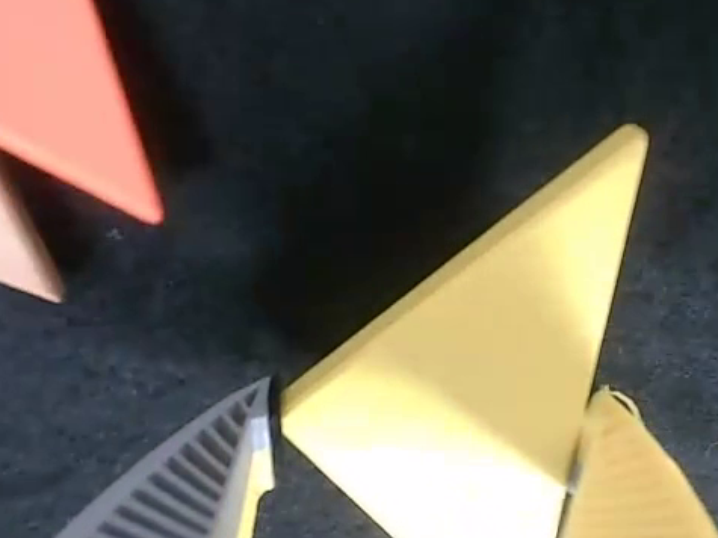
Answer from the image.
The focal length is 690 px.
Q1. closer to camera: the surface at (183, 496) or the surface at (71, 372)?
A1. The surface at (183, 496)

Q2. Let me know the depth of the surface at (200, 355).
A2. 4.8 inches

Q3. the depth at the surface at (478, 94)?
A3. 4.5 inches

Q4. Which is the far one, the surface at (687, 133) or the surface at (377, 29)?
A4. The surface at (687, 133)

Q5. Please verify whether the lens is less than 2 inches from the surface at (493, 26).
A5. No

